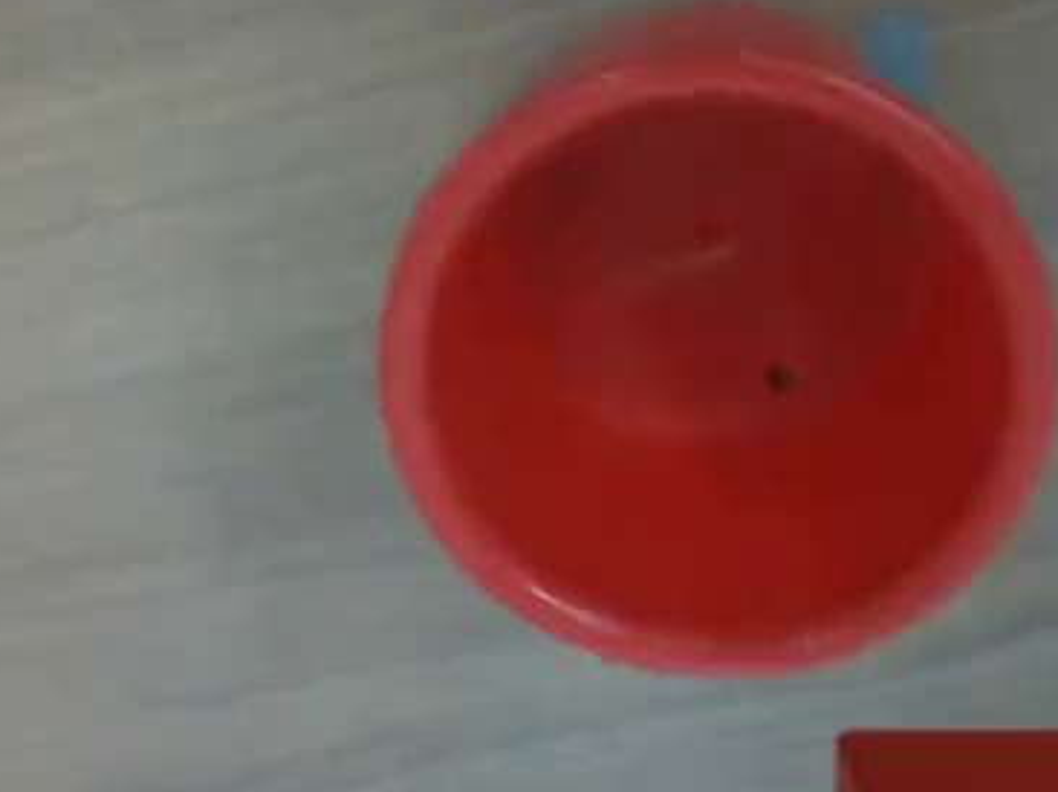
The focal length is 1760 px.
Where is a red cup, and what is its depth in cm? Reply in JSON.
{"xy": [721, 322], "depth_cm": 32.0}
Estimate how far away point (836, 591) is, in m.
0.267
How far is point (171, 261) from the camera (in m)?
0.321
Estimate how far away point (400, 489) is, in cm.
33.7
